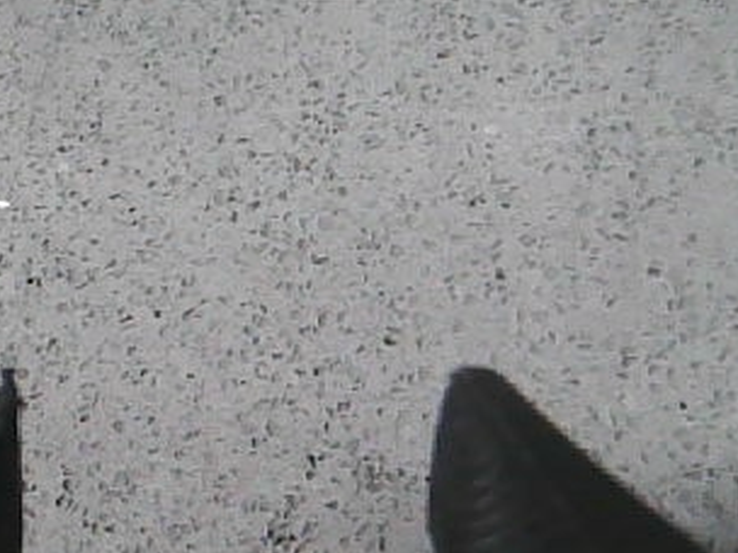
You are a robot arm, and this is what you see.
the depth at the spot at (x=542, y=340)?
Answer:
about 25.1cm
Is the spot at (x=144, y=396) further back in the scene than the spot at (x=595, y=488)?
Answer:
yes
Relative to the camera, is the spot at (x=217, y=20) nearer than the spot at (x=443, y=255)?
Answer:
no
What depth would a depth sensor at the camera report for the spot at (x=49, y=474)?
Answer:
about 25.9cm
